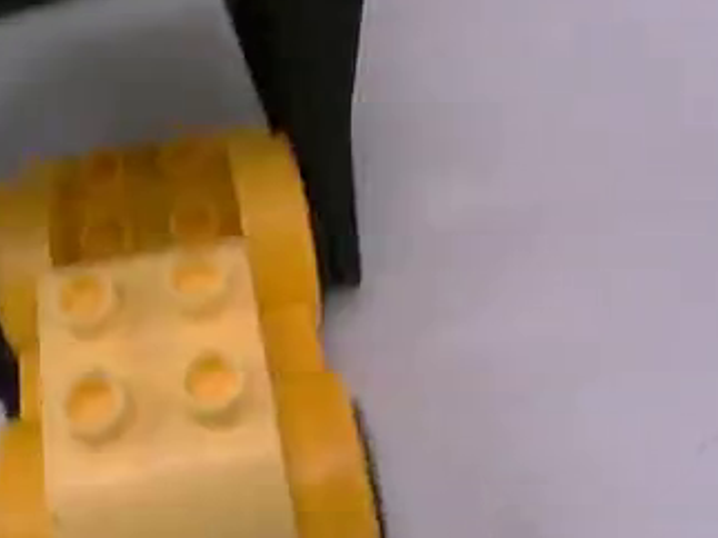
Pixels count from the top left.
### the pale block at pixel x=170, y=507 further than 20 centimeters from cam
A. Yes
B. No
B. No

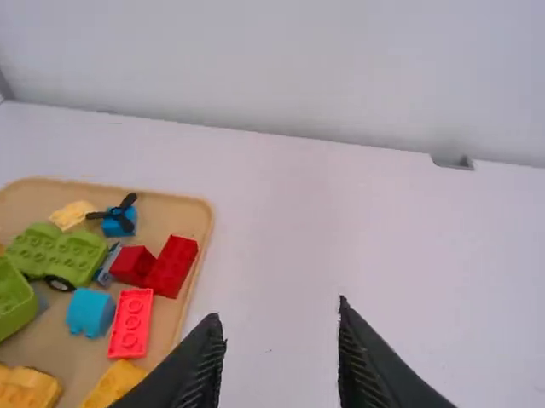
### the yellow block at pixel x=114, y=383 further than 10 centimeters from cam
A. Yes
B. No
A. Yes

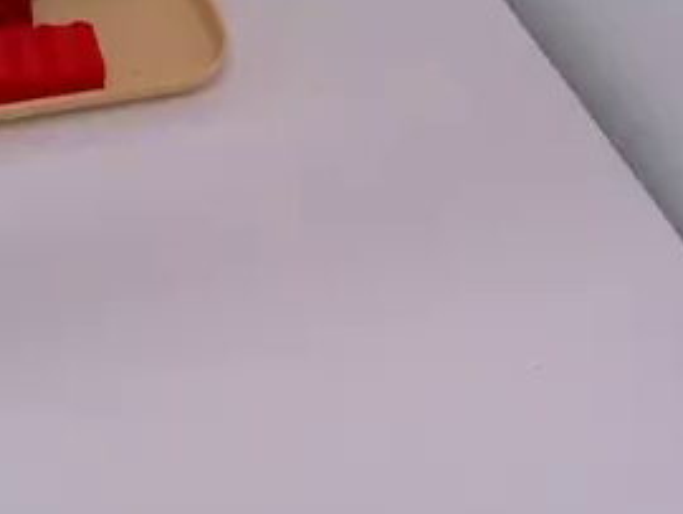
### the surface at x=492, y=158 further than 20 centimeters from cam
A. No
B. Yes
B. Yes

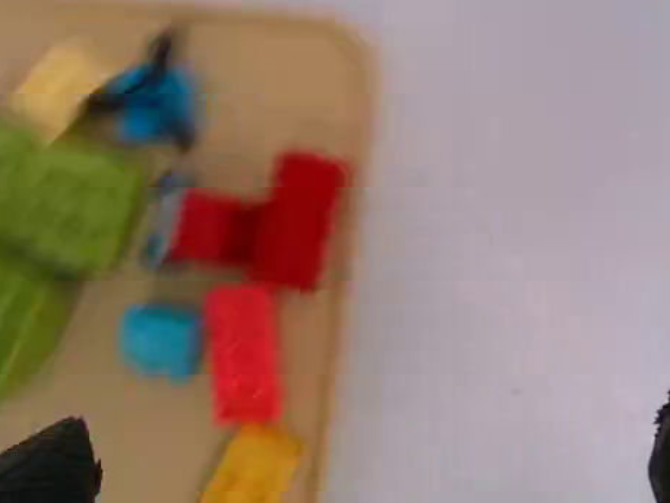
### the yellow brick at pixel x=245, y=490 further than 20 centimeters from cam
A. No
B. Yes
B. Yes

